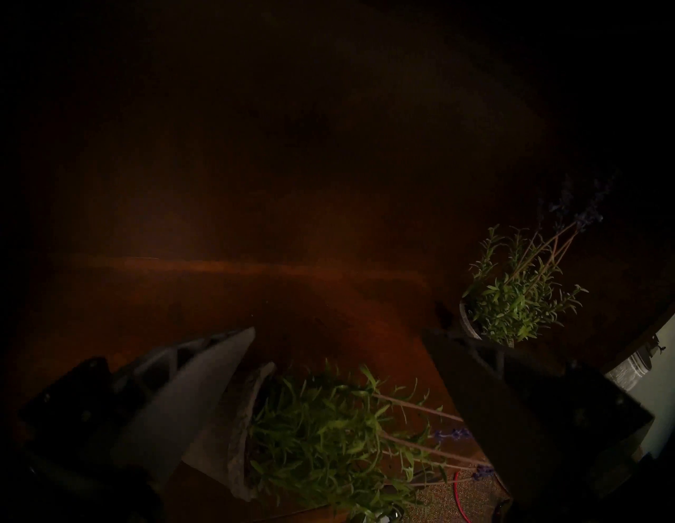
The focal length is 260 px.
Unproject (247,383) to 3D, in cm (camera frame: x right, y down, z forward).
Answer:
(-6.0, 8.1, 16.4)

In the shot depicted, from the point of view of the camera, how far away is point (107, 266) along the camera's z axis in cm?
26.6

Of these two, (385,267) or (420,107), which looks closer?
(420,107)

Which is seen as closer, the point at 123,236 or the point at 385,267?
the point at 123,236

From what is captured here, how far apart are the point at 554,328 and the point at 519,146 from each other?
367mm

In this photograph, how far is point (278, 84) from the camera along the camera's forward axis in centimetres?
20.2

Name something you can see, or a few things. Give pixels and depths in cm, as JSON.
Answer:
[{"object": "fallen pot", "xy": [237, 439], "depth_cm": 13.5}]

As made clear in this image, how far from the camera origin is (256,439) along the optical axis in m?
0.15

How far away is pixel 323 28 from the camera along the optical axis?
0.582 ft

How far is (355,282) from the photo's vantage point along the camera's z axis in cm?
40.0

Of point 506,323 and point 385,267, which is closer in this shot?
point 506,323

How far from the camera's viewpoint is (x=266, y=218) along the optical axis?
11.95 inches

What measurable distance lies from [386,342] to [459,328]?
0.11 metres

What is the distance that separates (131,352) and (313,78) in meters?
0.30

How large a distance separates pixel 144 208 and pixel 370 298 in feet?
1.02

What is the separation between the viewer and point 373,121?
25.1cm

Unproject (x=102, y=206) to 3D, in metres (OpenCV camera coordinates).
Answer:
(-0.246, -0.059, 0.230)

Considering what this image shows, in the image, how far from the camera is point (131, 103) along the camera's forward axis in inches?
6.87
